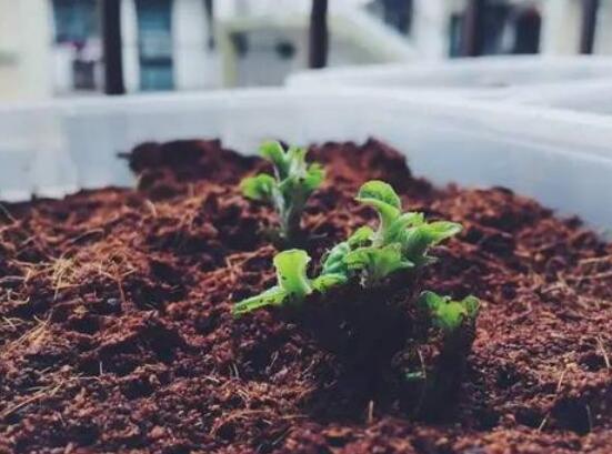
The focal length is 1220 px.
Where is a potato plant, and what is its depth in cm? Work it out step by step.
Position in the image: (286, 187)
Opposite edges: (278, 142), (289, 244)
Size in pixels = √((289 - 278)² + (244 - 142)²) = 103 px
Physical size ≈ 4.4 cm
Distance = focal length · physical size / size in pixels = 1220 · 4.4 / 103 = 52.1 cm
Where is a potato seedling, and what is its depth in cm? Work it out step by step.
Position in the image: (367, 256)
Opposite edges: (233, 308), (460, 230)
Size in pixels = √((460 - 233)² + (308 - 230)²) = 240 px
Physical size ≈ 8.1 cm
Distance = focal length · physical size / size in pixels = 1220 · 8.1 / 240 = 41.2 cm
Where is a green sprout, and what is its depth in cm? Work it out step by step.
Position in the image: (387, 239)
Opposite edges: (323, 270), (453, 222)
Size in pixels = √((453 - 323)² + (270 - 222)²) = 139 px
Physical size ≈ 4.7 cm
Distance = focal length · physical size / size in pixels = 1220 · 4.7 / 139 = 41.3 cm
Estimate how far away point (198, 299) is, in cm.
48.2
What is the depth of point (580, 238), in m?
0.570
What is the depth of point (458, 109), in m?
0.609
